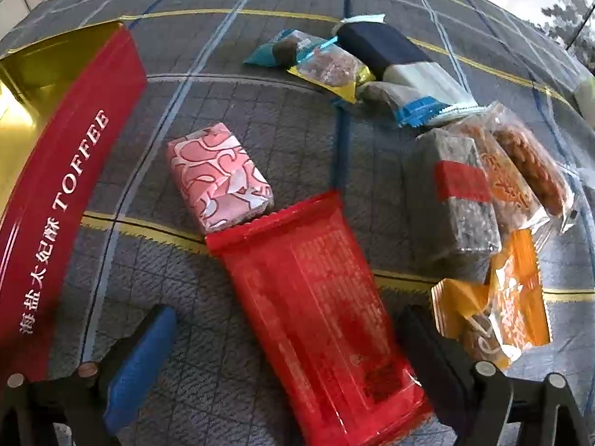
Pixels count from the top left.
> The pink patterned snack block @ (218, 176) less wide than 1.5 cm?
no
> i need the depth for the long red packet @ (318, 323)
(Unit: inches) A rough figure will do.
4
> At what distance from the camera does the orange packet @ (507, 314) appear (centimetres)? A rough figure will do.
10
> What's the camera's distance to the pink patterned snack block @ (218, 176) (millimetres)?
114
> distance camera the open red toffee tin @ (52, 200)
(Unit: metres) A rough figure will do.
0.10
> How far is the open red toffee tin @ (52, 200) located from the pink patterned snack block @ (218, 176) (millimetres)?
82
